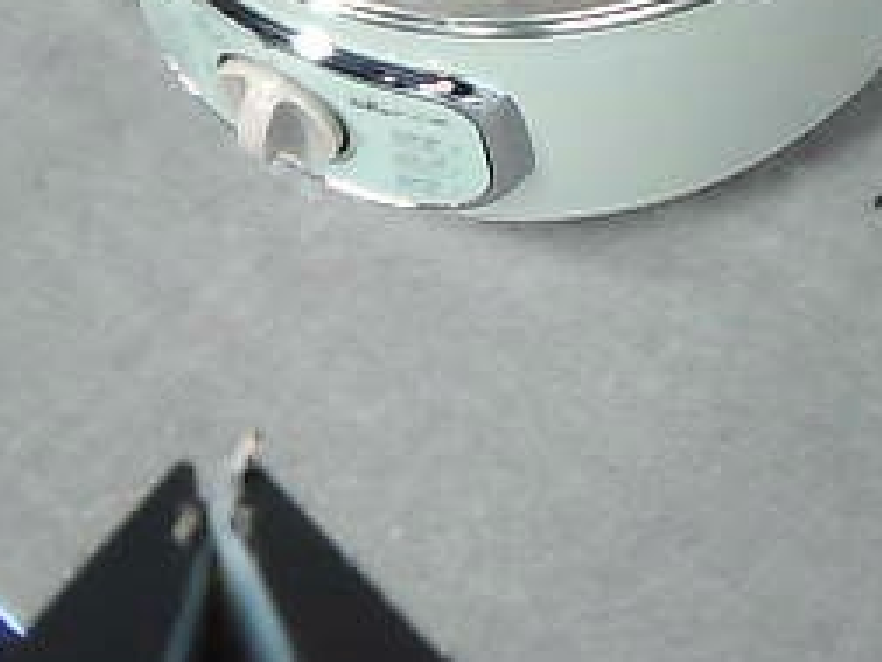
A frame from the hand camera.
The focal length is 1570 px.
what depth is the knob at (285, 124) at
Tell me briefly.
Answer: Roughly 0.407 m.
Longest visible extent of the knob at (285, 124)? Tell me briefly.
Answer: Estimated 0.035 m.
